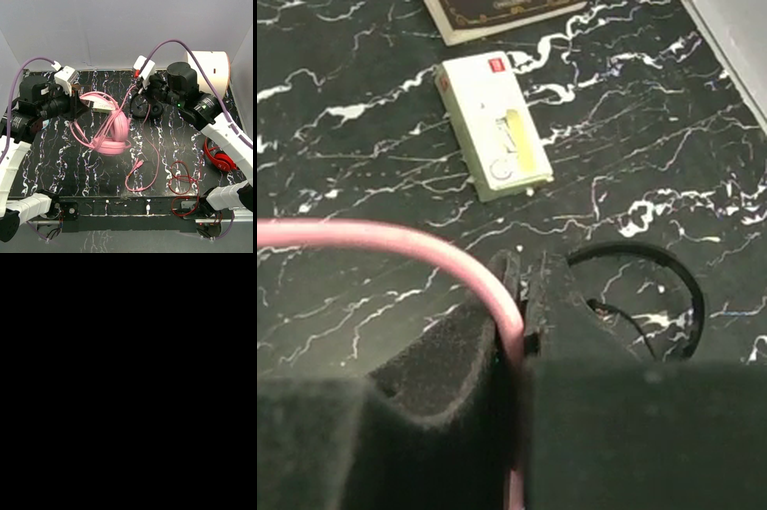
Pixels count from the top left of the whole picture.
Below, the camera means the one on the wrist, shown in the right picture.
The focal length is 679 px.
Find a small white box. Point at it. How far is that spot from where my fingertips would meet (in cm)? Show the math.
Where the fingertips would meet: pixel (526, 265), depth ~ 14.9 cm
Small white box: pixel (493, 123), depth ~ 52.4 cm
Ahead = object depth - fingertip depth = 52.4 - 14.9 = 37.5 cm
Right of the fingertips ~ -4.6 cm
Down from the fingertips ~ -6.5 cm
Distance = sqrt(ahead**2 + right**2 + down**2) = sqrt(37.5**2 + (-4.6)**2 + (-6.5)**2) = 38.3 cm
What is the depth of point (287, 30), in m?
0.527
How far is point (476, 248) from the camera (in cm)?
52.1
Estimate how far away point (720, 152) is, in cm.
64.0
